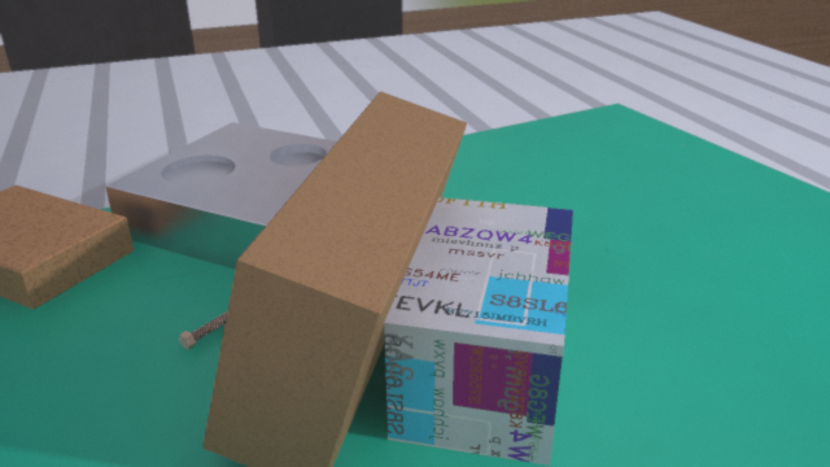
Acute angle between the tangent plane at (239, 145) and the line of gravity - 90°
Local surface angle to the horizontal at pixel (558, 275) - 0°
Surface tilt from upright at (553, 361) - 0°
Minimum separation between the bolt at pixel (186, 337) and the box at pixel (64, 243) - 2.8 in
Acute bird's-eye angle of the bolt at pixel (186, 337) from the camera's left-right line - 53°
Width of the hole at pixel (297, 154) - 1.2 in
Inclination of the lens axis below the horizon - 29°
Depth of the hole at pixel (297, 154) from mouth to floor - 0.2 in
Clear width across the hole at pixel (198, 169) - 1.4 in
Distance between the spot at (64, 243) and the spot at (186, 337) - 3.3 in
